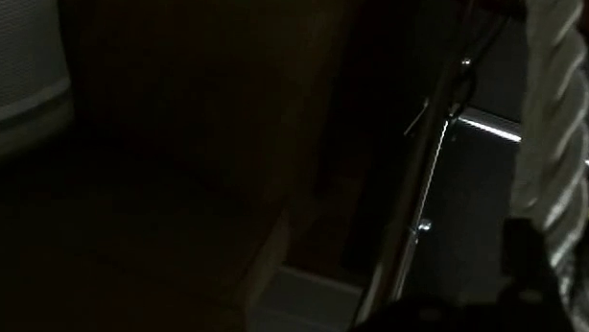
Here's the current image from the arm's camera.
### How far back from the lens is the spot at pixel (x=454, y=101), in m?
0.69

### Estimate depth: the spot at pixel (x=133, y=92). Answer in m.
1.26

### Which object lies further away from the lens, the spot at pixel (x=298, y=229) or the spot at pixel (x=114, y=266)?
spot at pixel (x=298, y=229)

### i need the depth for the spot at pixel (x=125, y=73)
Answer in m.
1.25

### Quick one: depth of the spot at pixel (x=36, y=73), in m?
1.26

